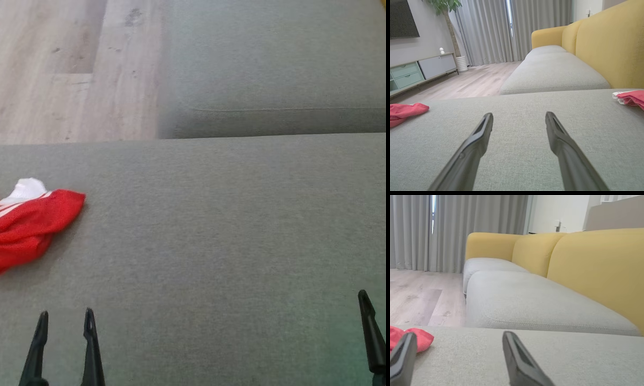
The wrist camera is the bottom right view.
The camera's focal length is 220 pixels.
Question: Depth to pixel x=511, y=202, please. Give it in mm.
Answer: Close to 3740 millimeters.

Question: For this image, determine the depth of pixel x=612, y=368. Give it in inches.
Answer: 15.6 inches, roughly.

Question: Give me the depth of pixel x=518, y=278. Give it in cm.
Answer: Looks like 135.2 centimeters.

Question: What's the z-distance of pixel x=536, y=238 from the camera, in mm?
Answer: 2225 millimeters.

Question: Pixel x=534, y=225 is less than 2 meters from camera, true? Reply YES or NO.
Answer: NO.

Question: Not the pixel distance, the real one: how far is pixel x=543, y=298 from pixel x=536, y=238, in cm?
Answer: Just about 141.5 centimeters.

